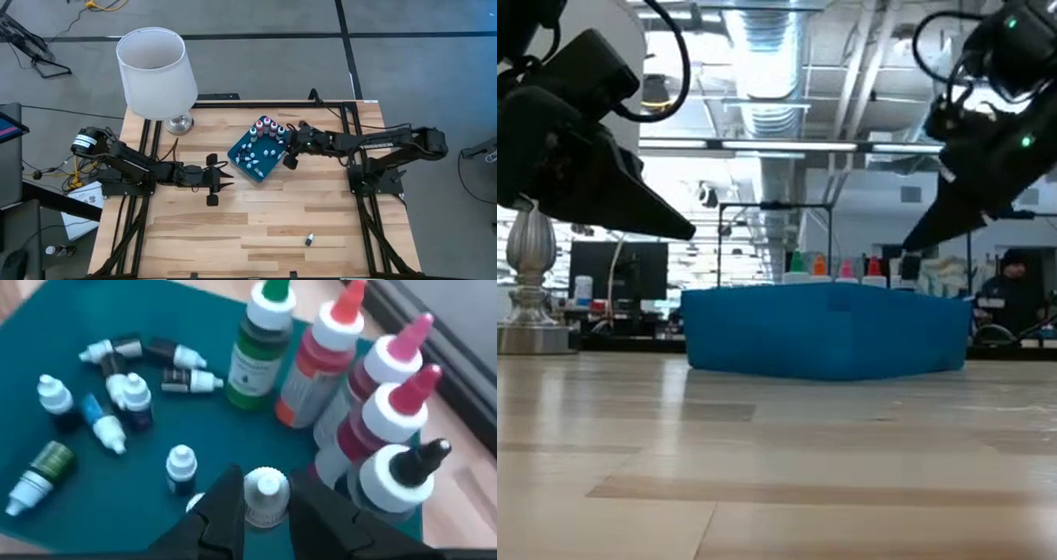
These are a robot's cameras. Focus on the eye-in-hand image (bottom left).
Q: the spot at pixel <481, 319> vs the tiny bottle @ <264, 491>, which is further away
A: the spot at pixel <481, 319>
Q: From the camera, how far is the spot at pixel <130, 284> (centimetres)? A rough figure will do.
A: 25 cm
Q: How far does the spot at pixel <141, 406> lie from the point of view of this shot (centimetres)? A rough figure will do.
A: 22 cm
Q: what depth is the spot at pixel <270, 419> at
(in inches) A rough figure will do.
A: 10 in
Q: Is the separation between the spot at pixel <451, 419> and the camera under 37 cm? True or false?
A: true
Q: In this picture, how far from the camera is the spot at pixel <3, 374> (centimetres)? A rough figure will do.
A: 20 cm
